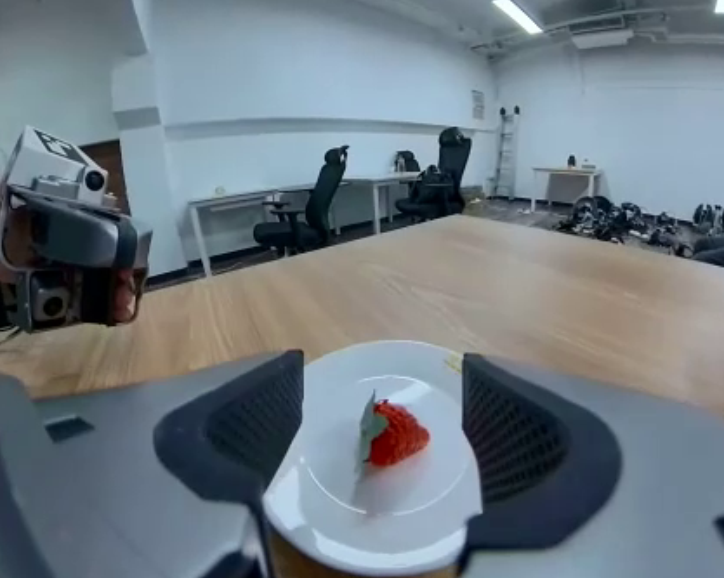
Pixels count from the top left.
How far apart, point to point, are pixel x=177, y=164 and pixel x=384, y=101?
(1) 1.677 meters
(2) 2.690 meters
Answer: (2) 2.690 meters
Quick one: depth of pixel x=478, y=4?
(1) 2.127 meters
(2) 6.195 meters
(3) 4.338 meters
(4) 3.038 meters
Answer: (1) 2.127 meters
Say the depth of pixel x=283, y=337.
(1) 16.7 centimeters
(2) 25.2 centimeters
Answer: (2) 25.2 centimeters
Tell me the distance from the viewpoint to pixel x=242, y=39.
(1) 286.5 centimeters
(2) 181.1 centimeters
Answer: (2) 181.1 centimeters
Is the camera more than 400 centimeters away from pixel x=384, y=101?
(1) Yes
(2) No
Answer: (2) No
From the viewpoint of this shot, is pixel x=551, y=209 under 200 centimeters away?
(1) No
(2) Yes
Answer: (1) No
